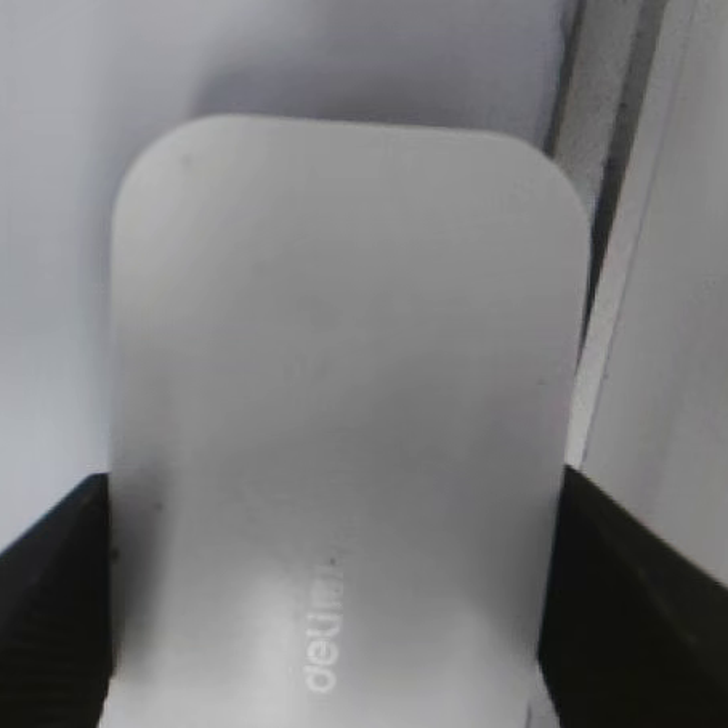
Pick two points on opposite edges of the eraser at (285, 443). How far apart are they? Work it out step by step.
Actual span ≈ 5.8 cm
Edge pixels: (113, 442), (563, 445)
Apparent span = √((563 - 113)² + (445 - 442)²) = 450 px
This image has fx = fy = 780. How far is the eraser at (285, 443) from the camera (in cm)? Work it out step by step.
Distance = focal length · actual span / apparent span = 780 · 5.8 / 450 = 10.1 cm
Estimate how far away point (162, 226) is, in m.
0.10
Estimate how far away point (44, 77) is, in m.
0.14
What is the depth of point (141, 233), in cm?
9.7
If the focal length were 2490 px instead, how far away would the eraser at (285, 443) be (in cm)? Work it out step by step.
Distance = focal length · actual span / apparent span = 2490 · 5.8 / 450 = 32.1 cm
